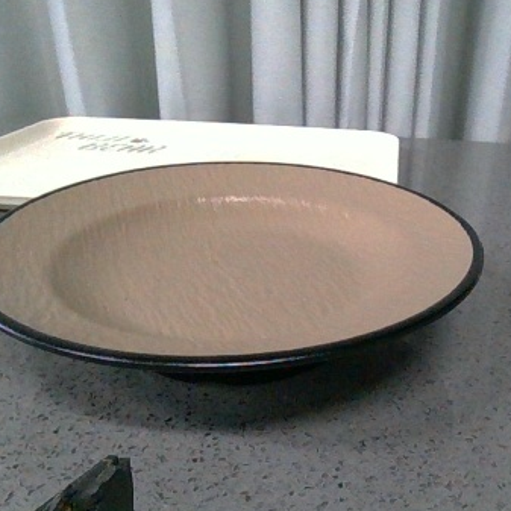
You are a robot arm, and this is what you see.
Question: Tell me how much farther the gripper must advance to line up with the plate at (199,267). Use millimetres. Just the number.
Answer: 208

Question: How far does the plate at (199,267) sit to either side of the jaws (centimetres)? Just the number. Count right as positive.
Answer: -6.8

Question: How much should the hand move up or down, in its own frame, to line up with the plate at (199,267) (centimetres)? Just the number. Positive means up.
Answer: -5.2

